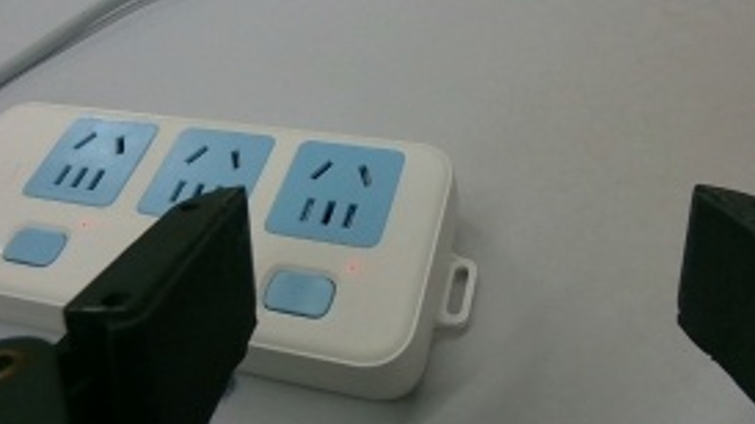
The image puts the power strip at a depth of 19.0 cm.
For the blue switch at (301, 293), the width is 1.1 cm.
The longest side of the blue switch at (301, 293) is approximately 1.8 cm.
